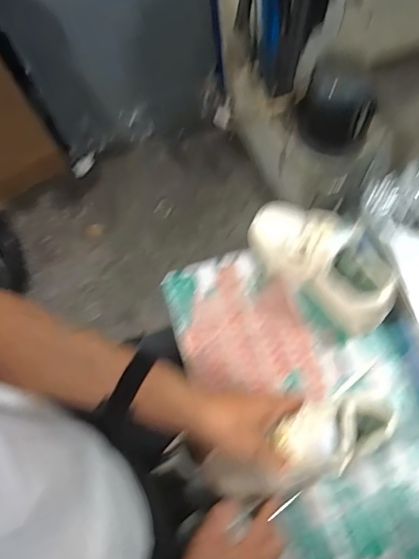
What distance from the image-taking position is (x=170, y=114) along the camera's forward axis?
1708mm

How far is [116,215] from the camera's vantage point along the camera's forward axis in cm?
162.2

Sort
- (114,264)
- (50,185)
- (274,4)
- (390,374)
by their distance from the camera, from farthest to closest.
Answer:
(50,185) → (114,264) → (274,4) → (390,374)

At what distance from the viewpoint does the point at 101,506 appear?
1.296 feet

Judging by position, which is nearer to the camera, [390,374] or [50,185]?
[390,374]

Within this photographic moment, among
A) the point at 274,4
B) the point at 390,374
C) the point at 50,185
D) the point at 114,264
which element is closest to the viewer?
the point at 390,374

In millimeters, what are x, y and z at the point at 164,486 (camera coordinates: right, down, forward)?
(-59, 280, 536)

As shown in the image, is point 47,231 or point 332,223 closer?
point 332,223

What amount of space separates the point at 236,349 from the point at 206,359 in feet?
0.159

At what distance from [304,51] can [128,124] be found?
0.709 meters

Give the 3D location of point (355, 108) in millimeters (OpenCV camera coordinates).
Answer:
(404, -452, 1180)

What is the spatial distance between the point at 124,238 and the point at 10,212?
44.4cm

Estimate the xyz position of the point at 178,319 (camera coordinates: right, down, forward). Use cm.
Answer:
(-4.5, 6.8, 66.2)

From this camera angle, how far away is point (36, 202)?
169.5 centimetres

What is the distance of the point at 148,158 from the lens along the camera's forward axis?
5.543ft

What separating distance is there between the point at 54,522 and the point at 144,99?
5.137 feet

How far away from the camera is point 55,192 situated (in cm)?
170.8

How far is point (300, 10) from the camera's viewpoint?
1122mm

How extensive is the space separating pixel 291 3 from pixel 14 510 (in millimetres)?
1221

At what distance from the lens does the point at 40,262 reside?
156.8 centimetres

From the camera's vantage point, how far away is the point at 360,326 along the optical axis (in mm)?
587

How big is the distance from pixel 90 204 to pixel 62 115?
0.331m
